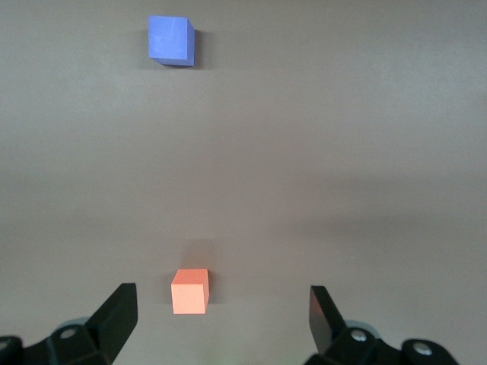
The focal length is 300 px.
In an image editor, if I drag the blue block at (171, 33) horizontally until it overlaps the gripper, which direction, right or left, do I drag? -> Right.
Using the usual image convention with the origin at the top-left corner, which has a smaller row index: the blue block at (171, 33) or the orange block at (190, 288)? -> The blue block.
